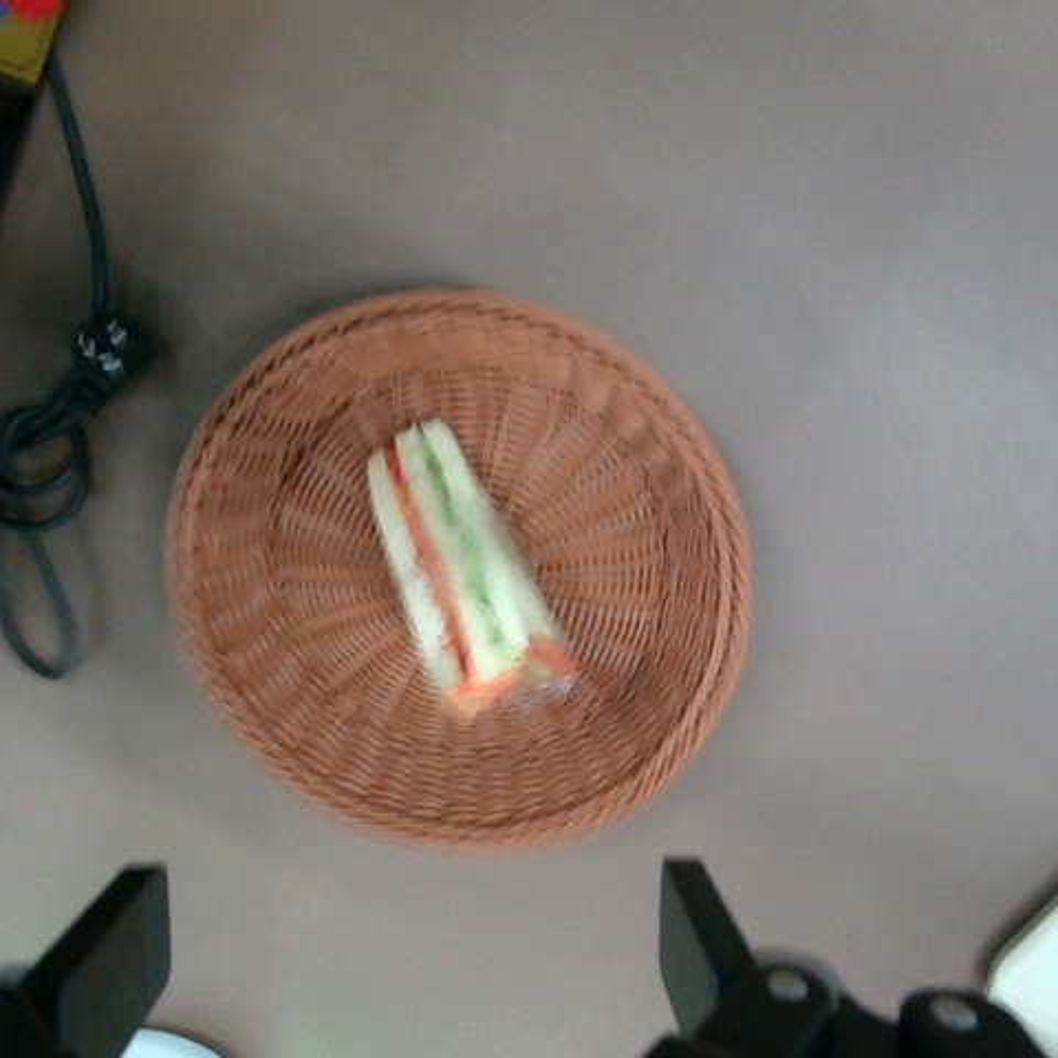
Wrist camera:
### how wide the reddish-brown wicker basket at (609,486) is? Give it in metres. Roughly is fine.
approx. 0.28 metres

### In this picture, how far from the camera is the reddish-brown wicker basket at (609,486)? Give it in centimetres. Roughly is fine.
approx. 43 centimetres

